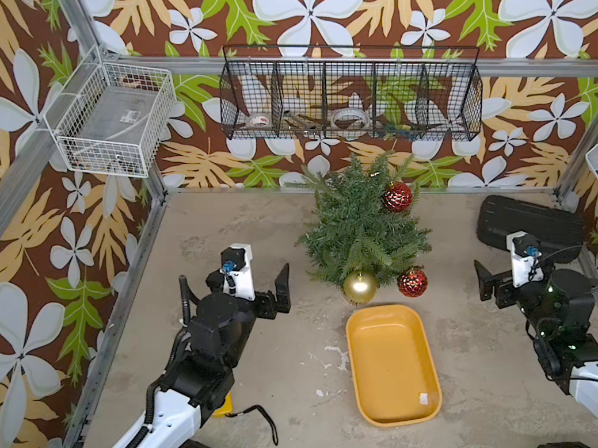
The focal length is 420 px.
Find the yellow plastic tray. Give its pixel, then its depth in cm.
(396, 385), 85.8 cm
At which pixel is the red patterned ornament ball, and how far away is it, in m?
(397, 196), 0.735 m
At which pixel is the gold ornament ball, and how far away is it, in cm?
(360, 286), 73.0 cm
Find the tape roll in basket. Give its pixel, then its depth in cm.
(358, 117), 99.5 cm
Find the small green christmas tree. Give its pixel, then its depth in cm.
(349, 227), 78.2 cm
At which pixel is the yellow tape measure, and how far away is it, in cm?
(274, 433), 81.6 cm
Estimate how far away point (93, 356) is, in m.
0.95
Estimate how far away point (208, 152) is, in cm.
117.0
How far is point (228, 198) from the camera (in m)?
1.25
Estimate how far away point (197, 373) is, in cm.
59.3
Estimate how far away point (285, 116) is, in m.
1.01
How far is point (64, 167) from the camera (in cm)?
80.2
